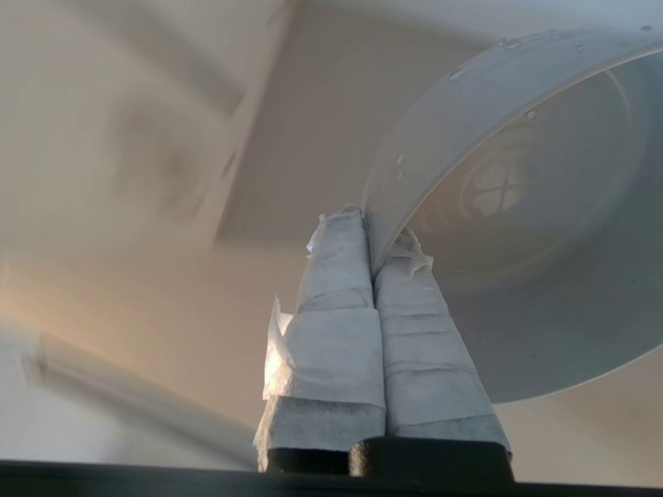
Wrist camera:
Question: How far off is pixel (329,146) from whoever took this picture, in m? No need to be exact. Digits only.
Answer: 0.60

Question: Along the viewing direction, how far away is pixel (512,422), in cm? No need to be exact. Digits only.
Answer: 57

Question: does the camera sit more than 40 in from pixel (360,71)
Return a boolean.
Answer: False

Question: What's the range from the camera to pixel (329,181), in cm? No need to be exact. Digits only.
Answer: 60

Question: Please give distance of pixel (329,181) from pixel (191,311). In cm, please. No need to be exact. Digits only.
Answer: 27

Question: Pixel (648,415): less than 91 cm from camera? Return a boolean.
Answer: True

